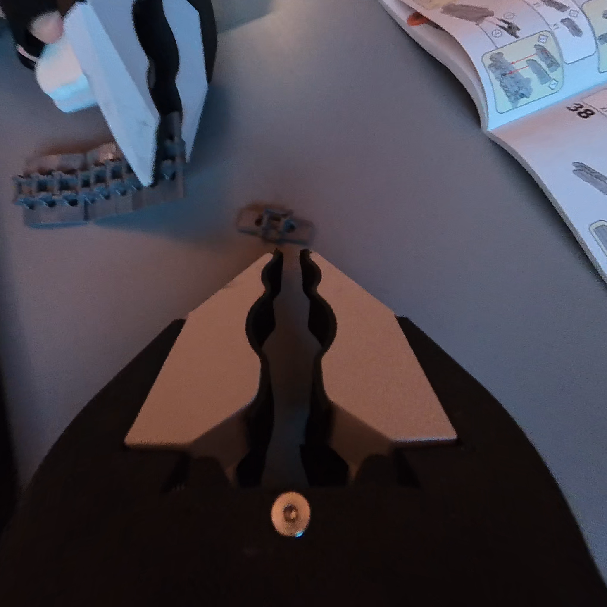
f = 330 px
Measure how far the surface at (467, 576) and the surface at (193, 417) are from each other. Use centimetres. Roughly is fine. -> 5
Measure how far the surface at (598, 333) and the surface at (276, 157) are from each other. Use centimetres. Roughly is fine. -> 17
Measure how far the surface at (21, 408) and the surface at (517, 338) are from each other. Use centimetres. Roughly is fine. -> 23
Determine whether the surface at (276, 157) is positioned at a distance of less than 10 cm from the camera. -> no
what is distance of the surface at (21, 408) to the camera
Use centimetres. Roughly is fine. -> 15
